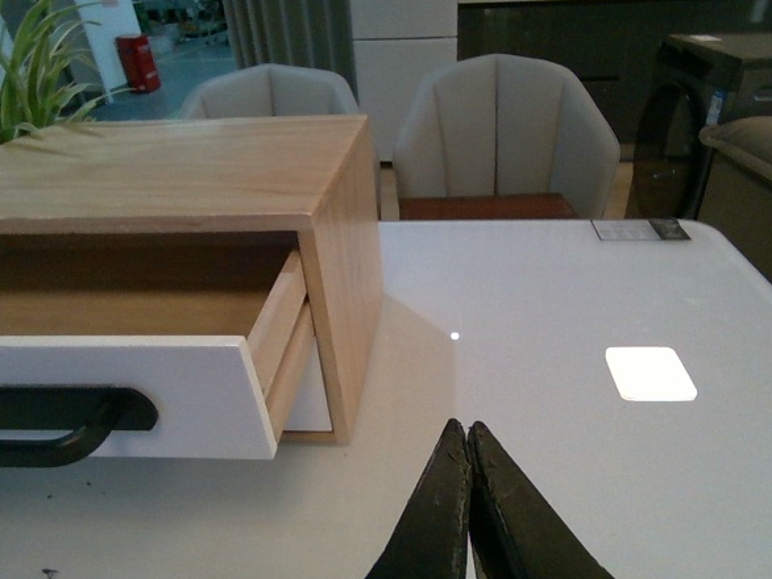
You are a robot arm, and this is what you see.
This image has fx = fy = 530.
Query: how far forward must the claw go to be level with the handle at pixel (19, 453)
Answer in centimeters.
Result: 9.8 cm.
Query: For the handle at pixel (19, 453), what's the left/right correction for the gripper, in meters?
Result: 0.191 m left.
